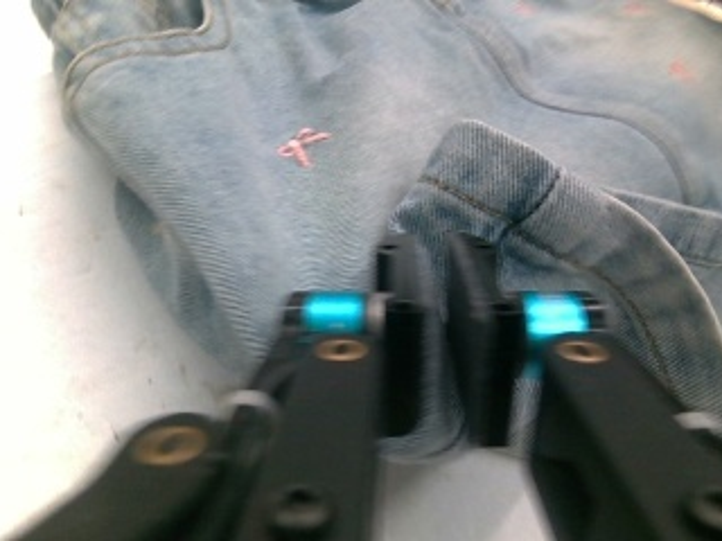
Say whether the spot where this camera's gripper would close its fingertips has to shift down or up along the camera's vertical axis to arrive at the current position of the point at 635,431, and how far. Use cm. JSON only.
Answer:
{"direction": "down", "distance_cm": 1.7}

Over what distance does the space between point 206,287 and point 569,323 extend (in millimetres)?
92

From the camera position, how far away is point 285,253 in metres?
0.136

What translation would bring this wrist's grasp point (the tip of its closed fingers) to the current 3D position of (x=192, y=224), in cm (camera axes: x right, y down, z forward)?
(-5.9, -1.4, 1.8)

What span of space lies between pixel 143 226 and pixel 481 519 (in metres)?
0.134

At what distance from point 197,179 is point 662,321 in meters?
0.143

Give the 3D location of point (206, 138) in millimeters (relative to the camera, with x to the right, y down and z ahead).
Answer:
(-49, -42, 158)

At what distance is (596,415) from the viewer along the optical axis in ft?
0.195

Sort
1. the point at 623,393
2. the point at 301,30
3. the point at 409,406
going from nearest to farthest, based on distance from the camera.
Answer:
1. the point at 623,393
2. the point at 409,406
3. the point at 301,30

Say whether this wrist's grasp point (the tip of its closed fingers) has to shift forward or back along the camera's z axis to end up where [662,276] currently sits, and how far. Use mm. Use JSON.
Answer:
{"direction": "forward", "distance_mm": 30}

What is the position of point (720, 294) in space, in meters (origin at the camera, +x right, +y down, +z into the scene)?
(0.141, 0.009, 0.183)

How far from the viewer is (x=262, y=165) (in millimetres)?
164

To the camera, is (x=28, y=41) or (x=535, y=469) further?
(x=28, y=41)

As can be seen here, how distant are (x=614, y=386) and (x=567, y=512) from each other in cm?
1.9

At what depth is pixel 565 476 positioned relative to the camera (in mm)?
66

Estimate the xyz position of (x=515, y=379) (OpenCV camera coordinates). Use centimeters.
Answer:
(2.7, 1.9, 8.4)

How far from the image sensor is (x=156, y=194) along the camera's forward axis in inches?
5.29

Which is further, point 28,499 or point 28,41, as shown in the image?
point 28,41

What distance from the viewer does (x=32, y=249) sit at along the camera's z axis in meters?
0.164

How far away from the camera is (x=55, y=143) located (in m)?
0.195

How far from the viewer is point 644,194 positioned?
0.205 meters

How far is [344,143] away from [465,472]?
0.384ft

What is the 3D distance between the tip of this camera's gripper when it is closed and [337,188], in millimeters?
67

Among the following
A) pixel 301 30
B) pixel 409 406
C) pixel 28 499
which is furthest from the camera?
pixel 301 30

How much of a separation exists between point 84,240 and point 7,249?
0.022m

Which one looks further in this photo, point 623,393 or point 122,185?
point 122,185

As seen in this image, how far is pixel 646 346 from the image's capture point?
14.3 cm
